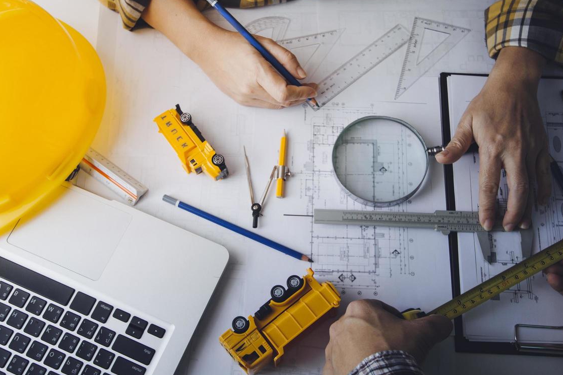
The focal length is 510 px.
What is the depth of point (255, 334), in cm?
47.7
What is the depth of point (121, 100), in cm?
59.1
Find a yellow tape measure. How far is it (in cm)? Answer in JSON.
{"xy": [506, 278], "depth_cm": 50.5}
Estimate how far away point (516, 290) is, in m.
0.521
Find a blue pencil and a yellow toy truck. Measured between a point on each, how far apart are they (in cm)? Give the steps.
Blue pencil: at (235, 228), depth ≈ 53.9 cm
Yellow toy truck: at (279, 322), depth ≈ 48.2 cm
Gap in the image plane ≈ 9.9 cm
Depth gap = 53.9 − 48.2 = 5.7 cm
Distance = √(gap in the image plane² + depth gap²) = √(9.9² + 5.7²) = 11.4 cm
